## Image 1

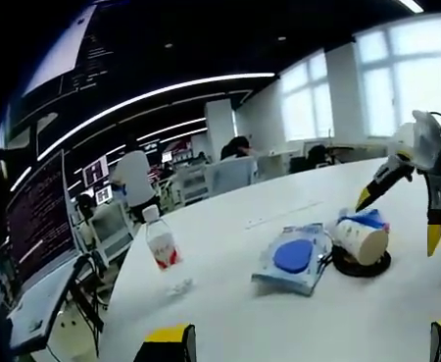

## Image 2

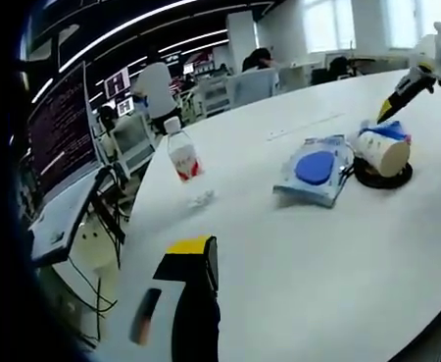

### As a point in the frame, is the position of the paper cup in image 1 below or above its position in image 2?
below

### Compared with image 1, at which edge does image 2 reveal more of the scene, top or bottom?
bottom

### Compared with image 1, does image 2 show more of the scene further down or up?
down

